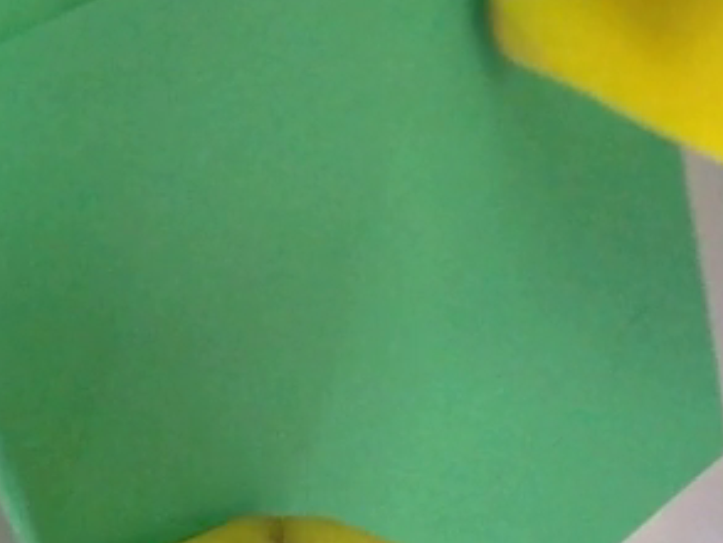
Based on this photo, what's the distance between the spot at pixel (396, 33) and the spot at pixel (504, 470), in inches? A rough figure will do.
Best guess: 2 in.
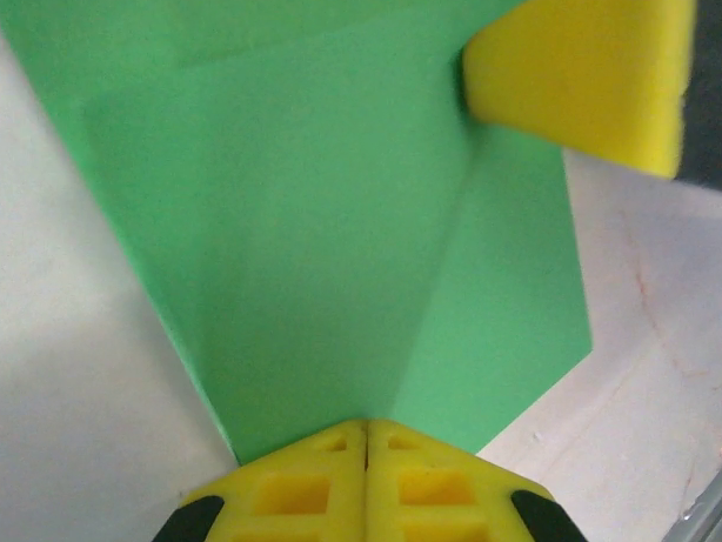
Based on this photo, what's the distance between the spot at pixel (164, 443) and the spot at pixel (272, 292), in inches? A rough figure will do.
Best guess: 1 in.
